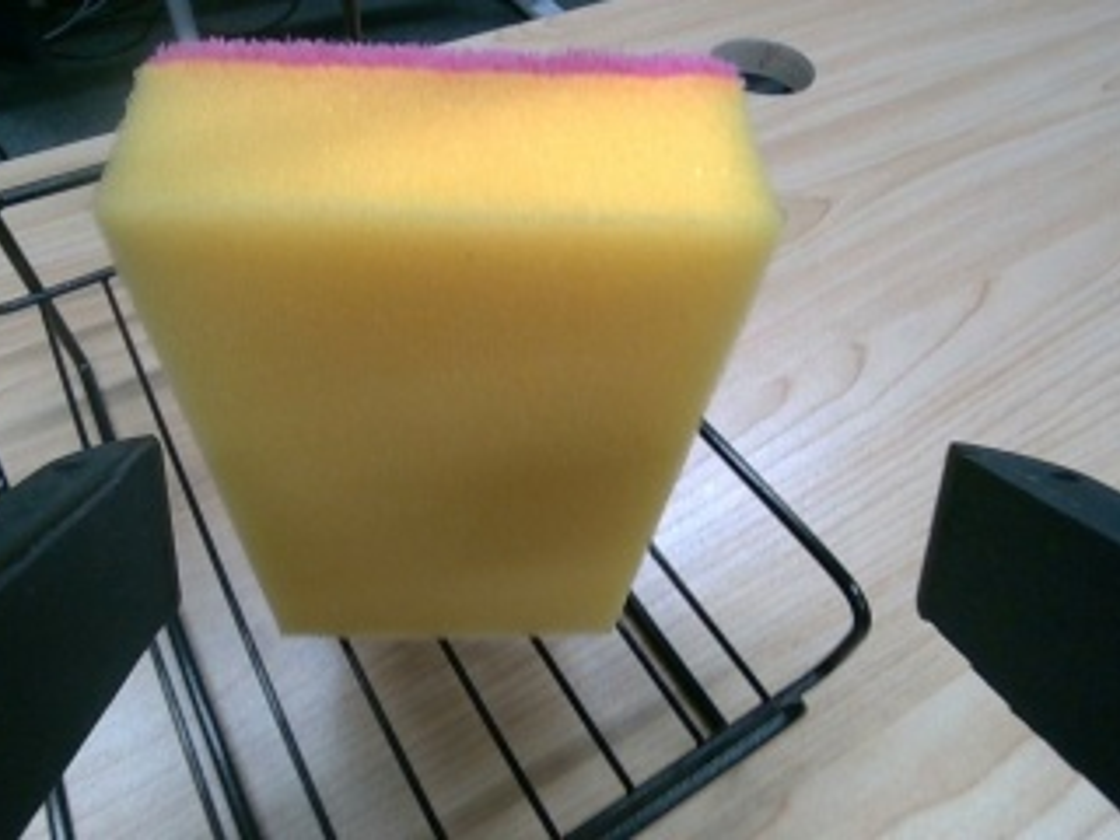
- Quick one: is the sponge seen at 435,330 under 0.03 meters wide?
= Nope
